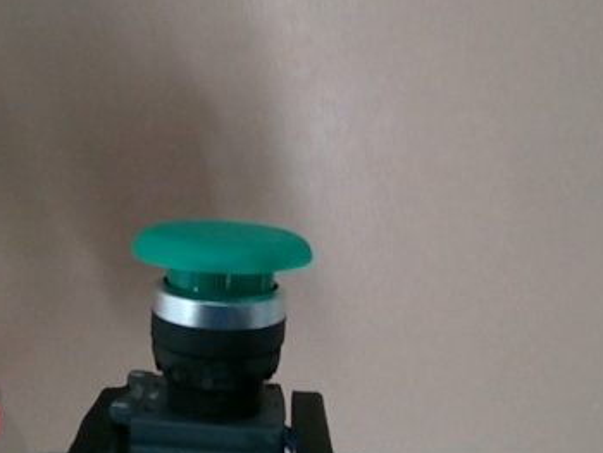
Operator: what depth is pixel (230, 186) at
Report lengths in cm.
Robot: 25.7 centimetres or so.
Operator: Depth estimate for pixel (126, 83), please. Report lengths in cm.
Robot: About 24.1 centimetres from the camera.
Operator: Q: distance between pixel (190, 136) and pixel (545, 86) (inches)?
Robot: Approximately 5.5 inches.
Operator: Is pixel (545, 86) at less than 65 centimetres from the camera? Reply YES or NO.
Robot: YES.
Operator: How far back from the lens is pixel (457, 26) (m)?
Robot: 0.252 metres from the camera.
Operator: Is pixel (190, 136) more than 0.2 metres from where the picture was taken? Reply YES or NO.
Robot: YES.
